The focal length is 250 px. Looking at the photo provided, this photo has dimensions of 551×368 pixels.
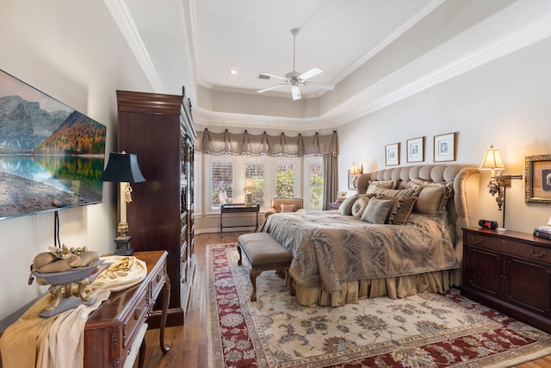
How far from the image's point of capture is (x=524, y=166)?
269 centimetres

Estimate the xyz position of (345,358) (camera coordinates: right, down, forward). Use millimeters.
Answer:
(519, 1286, 1871)

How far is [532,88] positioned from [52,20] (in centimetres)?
411

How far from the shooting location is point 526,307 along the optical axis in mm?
2314

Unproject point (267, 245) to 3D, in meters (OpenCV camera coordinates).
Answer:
(-0.10, 0.74, 3.07)

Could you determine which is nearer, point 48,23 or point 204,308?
point 48,23

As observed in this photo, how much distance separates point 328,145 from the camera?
21.4ft

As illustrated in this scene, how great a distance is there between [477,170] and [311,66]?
3075 millimetres

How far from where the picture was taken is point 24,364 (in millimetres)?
867

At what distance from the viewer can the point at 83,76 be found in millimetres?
1707

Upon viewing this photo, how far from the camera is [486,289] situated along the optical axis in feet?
8.66

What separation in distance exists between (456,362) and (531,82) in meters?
2.86

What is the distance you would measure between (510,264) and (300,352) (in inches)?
85.9

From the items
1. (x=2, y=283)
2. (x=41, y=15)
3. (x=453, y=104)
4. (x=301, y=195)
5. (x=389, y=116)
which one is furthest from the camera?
(x=301, y=195)

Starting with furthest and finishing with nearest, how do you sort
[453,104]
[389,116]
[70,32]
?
[389,116] → [453,104] → [70,32]

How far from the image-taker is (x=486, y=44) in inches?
113

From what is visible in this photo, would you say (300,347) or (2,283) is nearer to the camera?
(2,283)

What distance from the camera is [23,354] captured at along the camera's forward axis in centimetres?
86

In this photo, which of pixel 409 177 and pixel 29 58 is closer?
pixel 29 58

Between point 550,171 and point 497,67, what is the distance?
1.36m

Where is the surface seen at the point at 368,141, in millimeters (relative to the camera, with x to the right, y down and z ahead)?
(1936, -883, 5293)

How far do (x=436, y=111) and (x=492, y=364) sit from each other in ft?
10.4

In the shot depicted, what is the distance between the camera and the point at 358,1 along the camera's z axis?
2.90 meters
